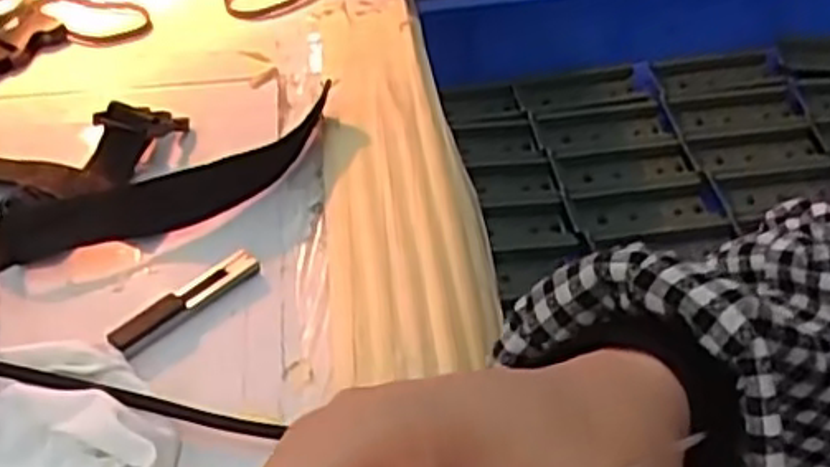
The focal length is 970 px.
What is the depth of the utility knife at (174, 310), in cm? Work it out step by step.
Opposite edges: (114, 347), (254, 255)
True size parallel to the image plane ≈ 6.7 cm
Size in the image = √((254 − 114)² + (347 − 255)²) = 168 px
Depth = focal length × true size ÷ size in the image = 970 × 6.7 ÷ 168 = 38.7 cm
